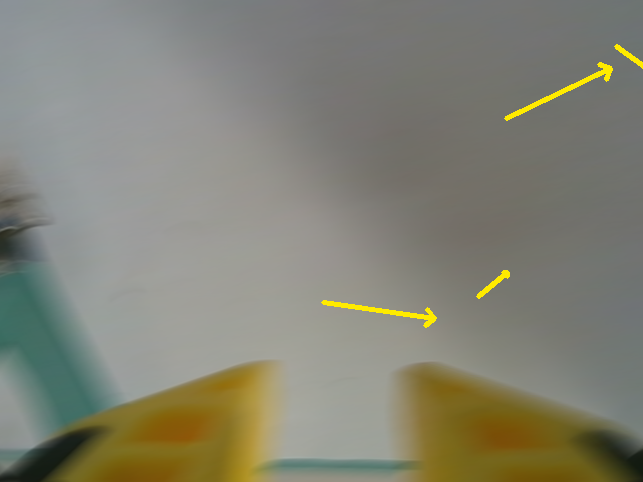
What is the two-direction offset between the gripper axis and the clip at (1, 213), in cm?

12.8 centimetres left, 0.4 centimetres up.

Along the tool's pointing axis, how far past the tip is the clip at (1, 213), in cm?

7.9 centimetres.

